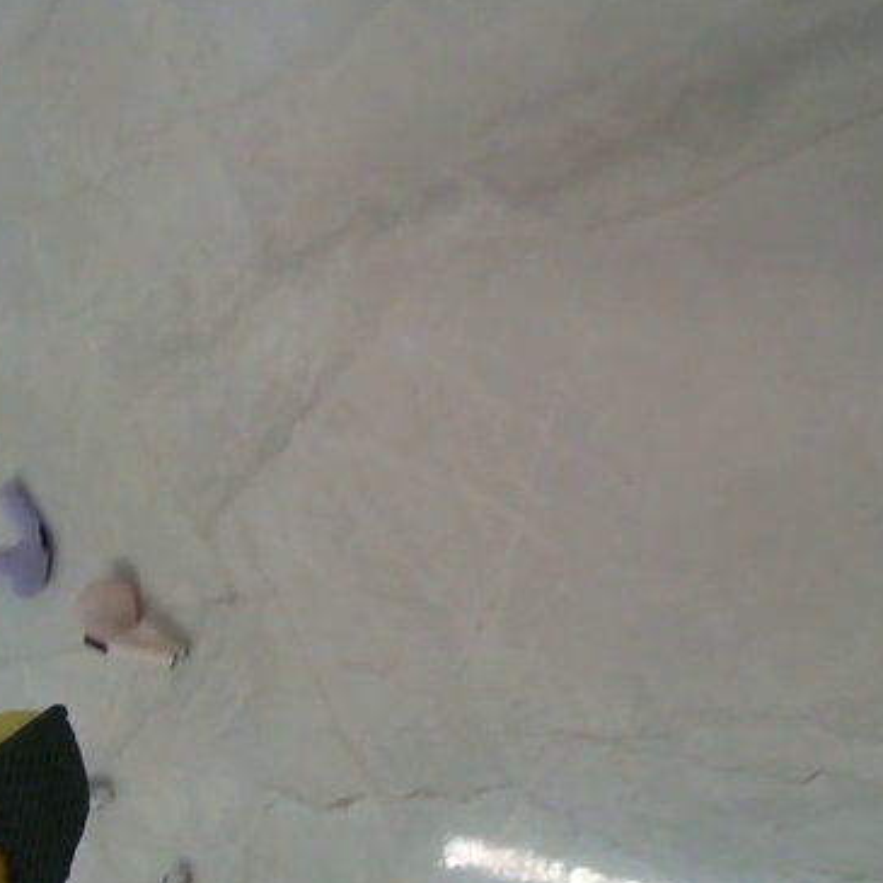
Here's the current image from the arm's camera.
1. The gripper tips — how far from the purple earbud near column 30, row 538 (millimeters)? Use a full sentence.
Measured from the fingertips, the purple earbud near column 30, row 538 is 216 mm away.
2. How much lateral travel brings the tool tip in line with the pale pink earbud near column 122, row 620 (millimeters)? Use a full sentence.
The lateral move that lines the hand up with the pale pink earbud near column 122, row 620 is 106 mm to the left.
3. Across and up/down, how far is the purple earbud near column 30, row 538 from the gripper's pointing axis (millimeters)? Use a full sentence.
The in-plane displacement from the gripper axis to the purple earbud near column 30, row 538 amounts to 139 mm to the left and 76 mm down.
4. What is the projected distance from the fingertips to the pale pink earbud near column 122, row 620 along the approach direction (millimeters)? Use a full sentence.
In the pointing direction, the distance still to close between the jaws and the pale pink earbud near column 122, row 620 is 122 mm.
